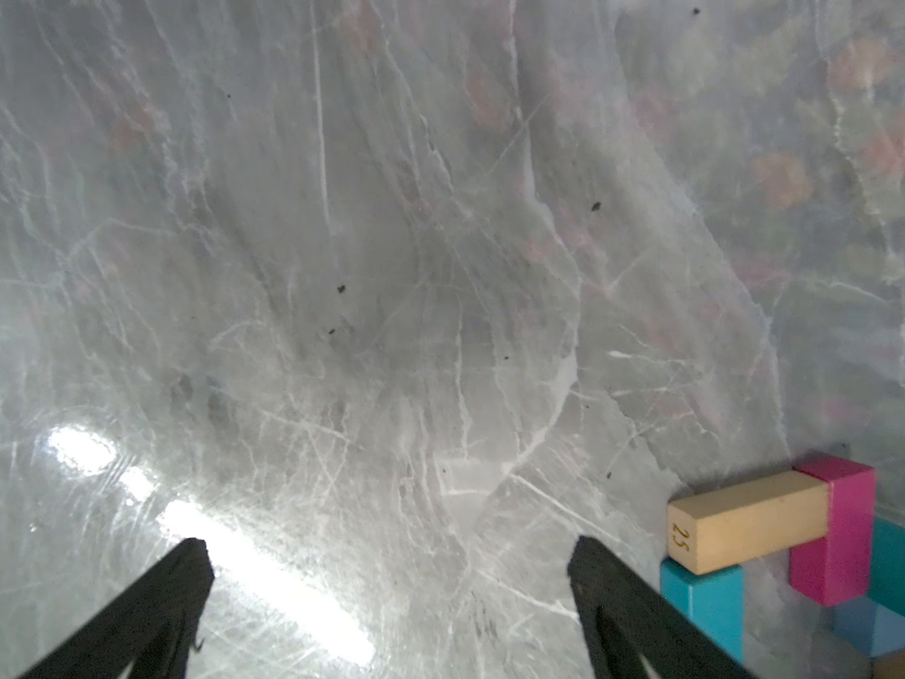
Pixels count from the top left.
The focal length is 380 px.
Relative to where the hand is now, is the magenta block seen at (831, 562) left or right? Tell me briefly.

My answer: right.

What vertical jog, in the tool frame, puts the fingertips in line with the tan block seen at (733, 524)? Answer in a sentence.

Go 5.2 centimeters down.

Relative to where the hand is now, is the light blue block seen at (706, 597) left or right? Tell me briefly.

My answer: right.

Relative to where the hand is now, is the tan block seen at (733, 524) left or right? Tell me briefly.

My answer: right.

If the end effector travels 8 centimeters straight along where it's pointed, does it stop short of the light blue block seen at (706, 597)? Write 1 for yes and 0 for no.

0

